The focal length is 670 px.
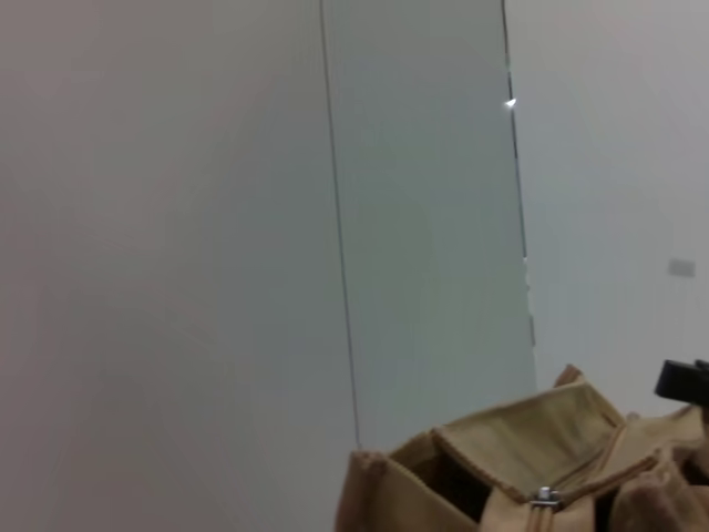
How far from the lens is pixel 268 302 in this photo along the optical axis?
0.59m

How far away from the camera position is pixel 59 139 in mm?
450

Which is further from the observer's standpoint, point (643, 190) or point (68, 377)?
point (643, 190)

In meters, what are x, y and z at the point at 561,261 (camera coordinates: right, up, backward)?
(0.314, 0.012, -0.996)

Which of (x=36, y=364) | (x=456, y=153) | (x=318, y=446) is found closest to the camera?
(x=36, y=364)

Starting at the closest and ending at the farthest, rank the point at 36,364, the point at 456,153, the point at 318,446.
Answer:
the point at 36,364
the point at 318,446
the point at 456,153

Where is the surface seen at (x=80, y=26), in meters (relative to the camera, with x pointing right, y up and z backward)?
(-0.181, 0.165, -0.461)

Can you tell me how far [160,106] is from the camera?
50.8 cm

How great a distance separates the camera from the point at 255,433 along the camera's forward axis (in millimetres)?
576

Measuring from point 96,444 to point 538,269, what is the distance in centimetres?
72.5

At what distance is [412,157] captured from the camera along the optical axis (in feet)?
2.58

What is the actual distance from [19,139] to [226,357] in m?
0.22

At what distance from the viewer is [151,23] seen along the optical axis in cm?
50.5

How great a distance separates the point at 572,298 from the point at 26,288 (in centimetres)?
77.1

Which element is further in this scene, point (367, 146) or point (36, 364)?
point (367, 146)

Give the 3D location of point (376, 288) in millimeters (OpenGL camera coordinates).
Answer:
(31, -21, -717)

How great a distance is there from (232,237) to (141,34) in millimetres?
167

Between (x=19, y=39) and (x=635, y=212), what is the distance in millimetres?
782

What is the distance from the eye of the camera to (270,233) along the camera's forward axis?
59.5 cm

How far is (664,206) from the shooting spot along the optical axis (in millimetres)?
905

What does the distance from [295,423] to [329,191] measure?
0.23 meters

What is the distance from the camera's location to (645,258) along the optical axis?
925mm

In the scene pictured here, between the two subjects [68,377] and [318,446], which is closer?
[68,377]
